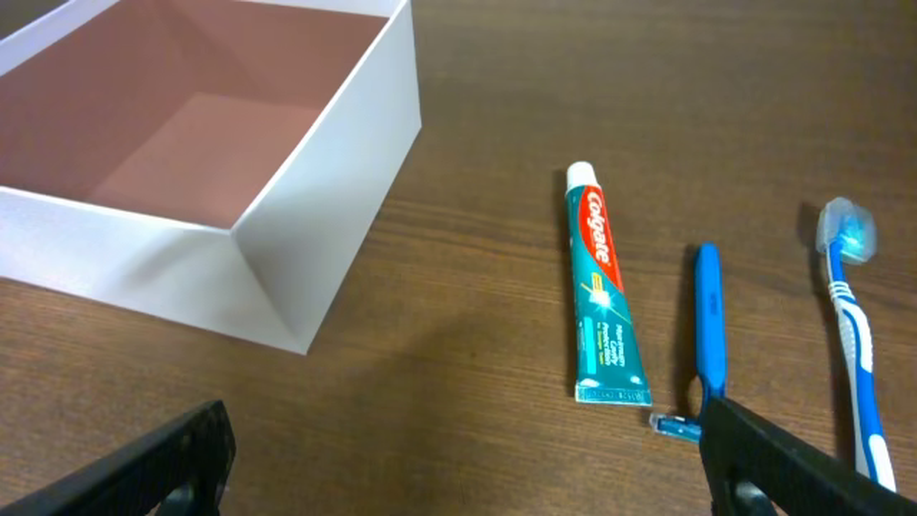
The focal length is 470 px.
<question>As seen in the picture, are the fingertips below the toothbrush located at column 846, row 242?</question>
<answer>Yep.</answer>
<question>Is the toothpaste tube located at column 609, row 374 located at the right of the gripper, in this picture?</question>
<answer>yep</answer>
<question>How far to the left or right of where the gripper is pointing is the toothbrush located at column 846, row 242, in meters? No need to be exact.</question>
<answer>The lateral move that lines the hand up with the toothbrush located at column 846, row 242 is 0.21 m to the right.</answer>
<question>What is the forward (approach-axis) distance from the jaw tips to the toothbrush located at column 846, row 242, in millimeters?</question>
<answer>In the gripper's forward direction, the gap from the tips to the toothbrush located at column 846, row 242 measures 161 mm.</answer>
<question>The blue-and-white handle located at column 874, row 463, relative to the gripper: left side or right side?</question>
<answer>With the gripper as reference, the blue-and-white handle located at column 874, row 463 sits to the right.</answer>
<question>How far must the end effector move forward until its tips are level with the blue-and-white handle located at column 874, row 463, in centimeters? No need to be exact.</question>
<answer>Moving straight along its axis, the tool tip reaches the level of the blue-and-white handle located at column 874, row 463 after 6 cm.</answer>
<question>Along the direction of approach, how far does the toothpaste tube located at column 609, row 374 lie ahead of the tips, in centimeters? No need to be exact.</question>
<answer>To be level with the toothpaste tube located at column 609, row 374, the gripper must still advance 10 cm.</answer>
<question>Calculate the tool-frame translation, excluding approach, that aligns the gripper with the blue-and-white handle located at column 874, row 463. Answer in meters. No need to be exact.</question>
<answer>The alignment correction needed for the blue-and-white handle located at column 874, row 463 in the gripper's frame is 0.17 m to the right and 0.08 m down.</answer>
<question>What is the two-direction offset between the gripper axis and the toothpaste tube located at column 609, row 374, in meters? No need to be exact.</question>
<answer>The sideways and vertical offset from the gripper's axis to the toothpaste tube located at column 609, row 374 is 0.07 m to the right and 0.06 m down.</answer>
